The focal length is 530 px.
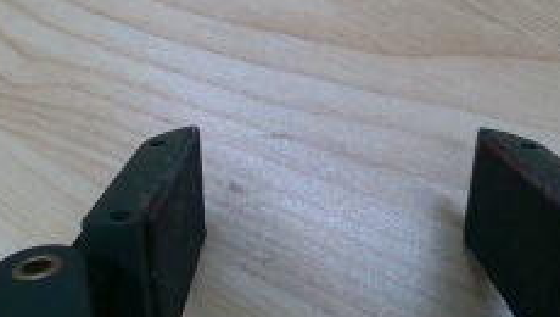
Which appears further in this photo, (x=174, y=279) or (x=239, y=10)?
(x=239, y=10)

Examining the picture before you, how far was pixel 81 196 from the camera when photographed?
0.390ft

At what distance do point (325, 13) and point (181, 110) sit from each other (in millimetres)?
47

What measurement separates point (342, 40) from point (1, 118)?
8.6cm

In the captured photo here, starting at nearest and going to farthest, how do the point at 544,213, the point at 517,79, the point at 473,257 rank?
the point at 544,213
the point at 473,257
the point at 517,79

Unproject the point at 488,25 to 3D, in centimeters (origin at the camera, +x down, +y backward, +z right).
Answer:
(-3.5, -13.9, 5.6)

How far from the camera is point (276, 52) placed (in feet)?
0.445

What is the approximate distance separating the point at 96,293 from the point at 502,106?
103 mm

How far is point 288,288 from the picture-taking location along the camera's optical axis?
0.109 metres

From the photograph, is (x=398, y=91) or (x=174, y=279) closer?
(x=174, y=279)

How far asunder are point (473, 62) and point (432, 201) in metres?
0.041

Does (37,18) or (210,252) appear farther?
(37,18)

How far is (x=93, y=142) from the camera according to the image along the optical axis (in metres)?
0.125

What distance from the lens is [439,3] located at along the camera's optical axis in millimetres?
143

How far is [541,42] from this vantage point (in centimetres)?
13.6

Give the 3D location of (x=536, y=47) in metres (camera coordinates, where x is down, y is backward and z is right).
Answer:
(-0.029, -0.136, 0.067)

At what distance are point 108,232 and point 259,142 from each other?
0.203 ft

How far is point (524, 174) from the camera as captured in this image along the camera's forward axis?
3.12 inches

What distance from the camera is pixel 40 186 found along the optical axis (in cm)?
12.0

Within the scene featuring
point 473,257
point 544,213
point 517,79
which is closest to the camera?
point 544,213

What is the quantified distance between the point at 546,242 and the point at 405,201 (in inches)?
1.74

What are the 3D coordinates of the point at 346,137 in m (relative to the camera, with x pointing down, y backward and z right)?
(-0.005, -0.124, 0.016)

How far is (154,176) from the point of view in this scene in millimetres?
78
